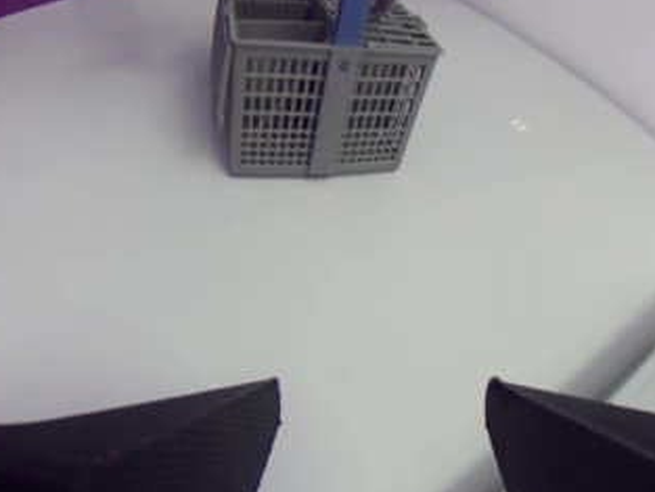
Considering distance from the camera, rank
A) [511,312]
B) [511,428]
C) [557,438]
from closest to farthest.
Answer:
[557,438]
[511,428]
[511,312]

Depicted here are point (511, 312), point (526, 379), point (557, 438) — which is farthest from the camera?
point (511, 312)

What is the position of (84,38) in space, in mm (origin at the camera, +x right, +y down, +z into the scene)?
(-320, -266, 516)

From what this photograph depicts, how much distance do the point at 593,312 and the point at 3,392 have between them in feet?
1.358

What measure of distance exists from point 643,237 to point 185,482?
0.481 metres

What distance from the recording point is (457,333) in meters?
0.298

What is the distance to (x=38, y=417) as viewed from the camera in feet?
0.721

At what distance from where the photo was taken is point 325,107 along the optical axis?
32.2 centimetres

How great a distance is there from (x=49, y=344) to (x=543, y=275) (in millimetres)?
354

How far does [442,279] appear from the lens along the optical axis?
32.7cm

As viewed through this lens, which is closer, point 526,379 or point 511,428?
point 511,428

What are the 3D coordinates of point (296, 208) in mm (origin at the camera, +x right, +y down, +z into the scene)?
(-24, -28, 355)

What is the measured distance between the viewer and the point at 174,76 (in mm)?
464

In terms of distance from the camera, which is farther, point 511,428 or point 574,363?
point 574,363

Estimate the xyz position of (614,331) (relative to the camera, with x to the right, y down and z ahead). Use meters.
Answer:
(0.221, 0.066, 0.316)

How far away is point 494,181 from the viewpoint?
418 mm

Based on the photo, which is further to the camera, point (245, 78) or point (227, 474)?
point (245, 78)

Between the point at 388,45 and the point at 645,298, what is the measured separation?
301mm

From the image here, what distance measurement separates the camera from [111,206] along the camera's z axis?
33.2cm

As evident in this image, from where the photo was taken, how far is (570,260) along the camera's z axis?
0.362 m

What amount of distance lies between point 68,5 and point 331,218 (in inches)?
23.75

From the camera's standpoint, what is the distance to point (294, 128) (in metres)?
0.334

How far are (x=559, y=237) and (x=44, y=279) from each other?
407 millimetres
